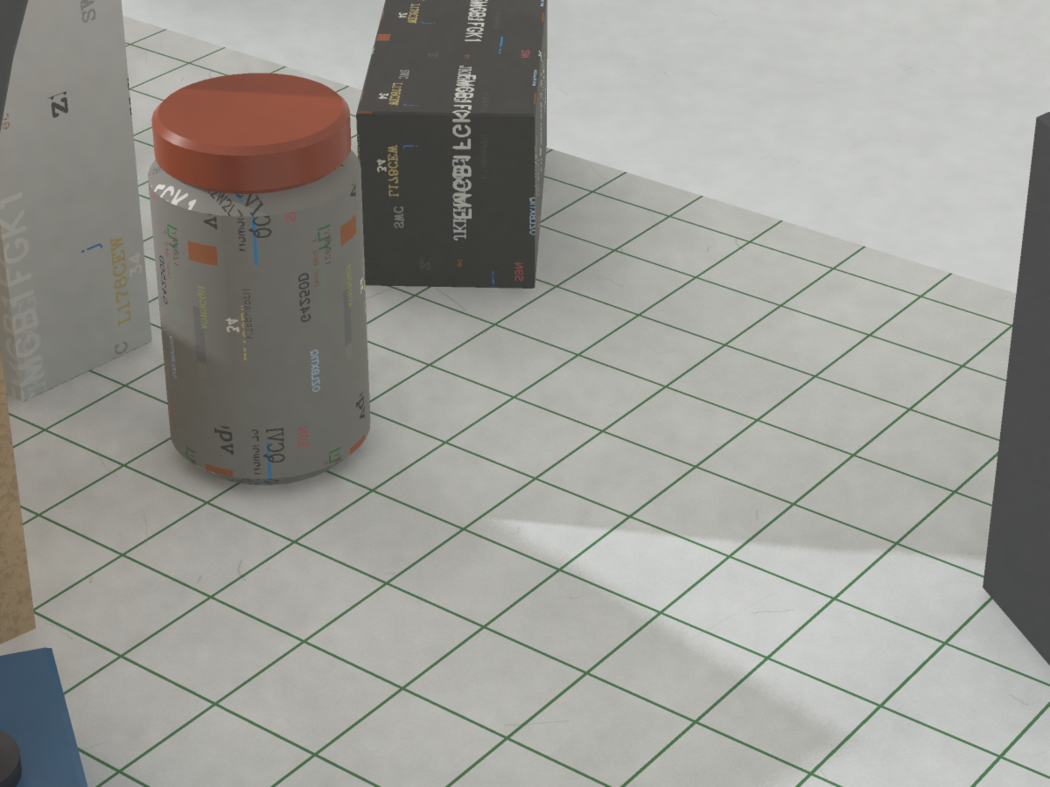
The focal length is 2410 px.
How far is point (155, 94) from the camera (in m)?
1.012
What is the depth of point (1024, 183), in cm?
276.6
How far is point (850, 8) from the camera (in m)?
3.246
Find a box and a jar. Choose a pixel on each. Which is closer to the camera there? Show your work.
Box: at (454, 143), depth ≈ 83.0 cm
Jar: at (261, 276), depth ≈ 70.2 cm
Depths: 70.2 < 83.0
Answer: jar
